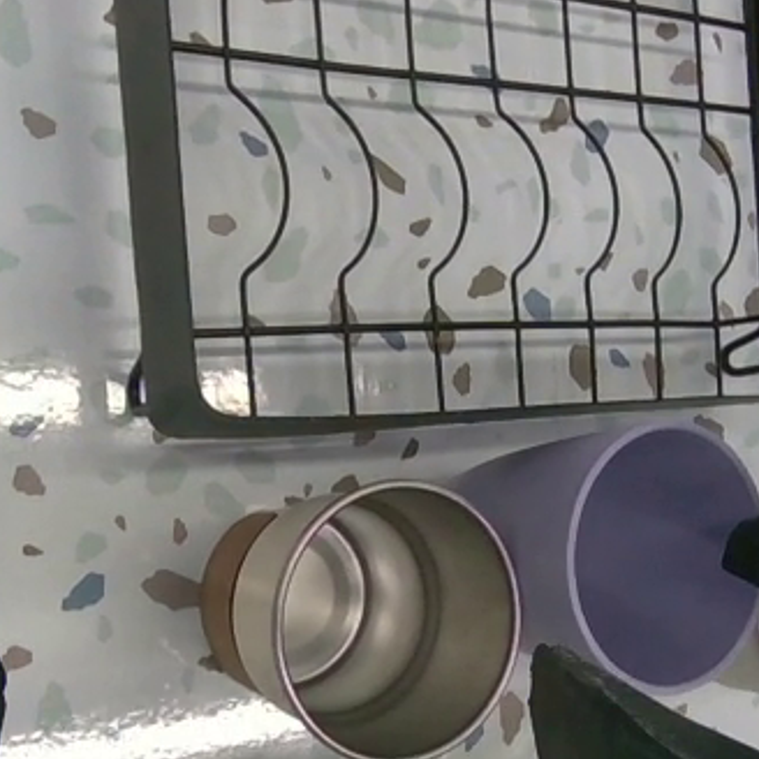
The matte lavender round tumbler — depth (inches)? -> Maybe 11.8 in.
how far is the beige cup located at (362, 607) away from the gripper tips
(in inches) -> The beige cup located at (362, 607) is 6.5 in away.
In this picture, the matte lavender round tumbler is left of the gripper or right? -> Right, I think.
